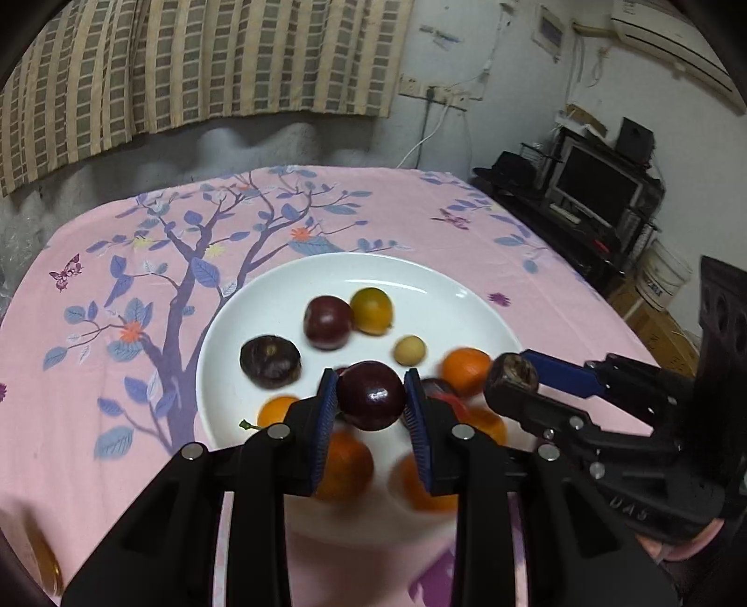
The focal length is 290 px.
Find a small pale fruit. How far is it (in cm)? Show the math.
Location: (410, 350)
Endpoints: (394, 343), (424, 358)
Size in pixels = √((424 - 394)² + (358 - 343)²) = 34 px
True size ≈ 2.7 cm
Distance from the camera = focal length × true size / size in pixels = 290 × 2.7 / 34 = 23.0 cm
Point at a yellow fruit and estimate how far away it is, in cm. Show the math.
Location: (370, 310)
Endpoints: (368, 287), (377, 336)
Size in pixels = √((377 - 368)² + (336 - 287)²) = 50 px
True size ≈ 4.2 cm
Distance from the camera = focal length × true size / size in pixels = 290 × 4.2 / 50 = 24.4 cm
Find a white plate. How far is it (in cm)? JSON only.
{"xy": [447, 290], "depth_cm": 28.2}
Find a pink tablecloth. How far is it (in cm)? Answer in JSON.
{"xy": [139, 327], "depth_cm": 20.9}
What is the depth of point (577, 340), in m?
0.286
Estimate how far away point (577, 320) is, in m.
0.313
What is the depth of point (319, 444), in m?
0.077
